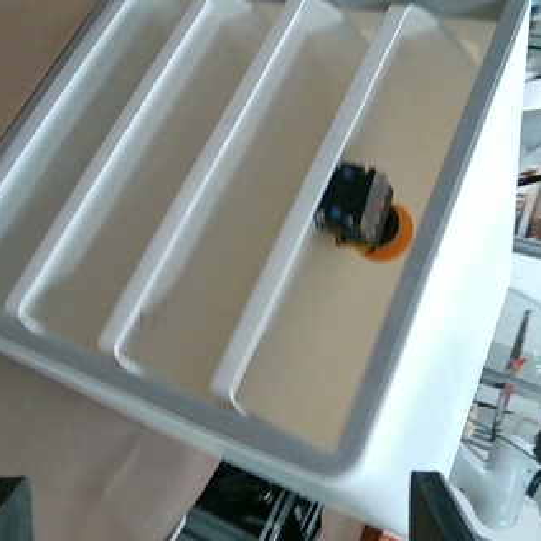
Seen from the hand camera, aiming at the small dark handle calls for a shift up.
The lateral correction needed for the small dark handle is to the right.
